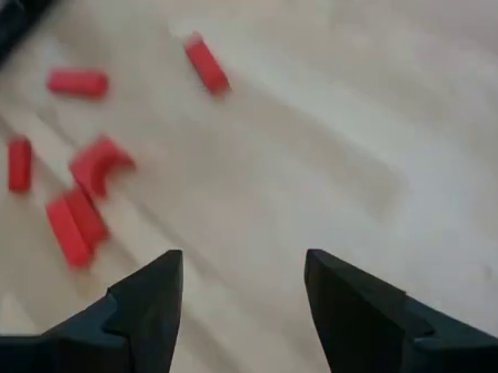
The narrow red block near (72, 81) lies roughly 18 inches from the fingertips.
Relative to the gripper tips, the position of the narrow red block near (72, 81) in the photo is higher.
